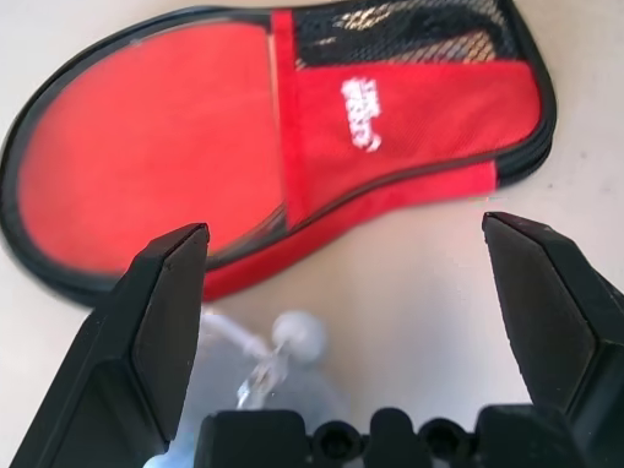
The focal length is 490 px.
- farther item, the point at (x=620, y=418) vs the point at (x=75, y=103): point at (x=75, y=103)
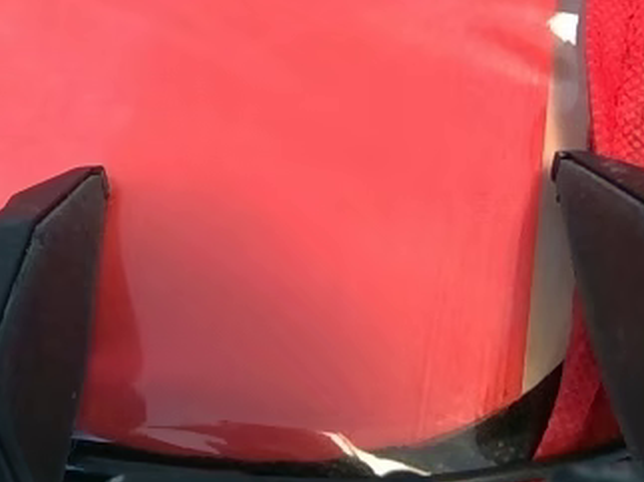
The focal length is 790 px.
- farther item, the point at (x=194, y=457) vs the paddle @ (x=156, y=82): paddle @ (x=156, y=82)
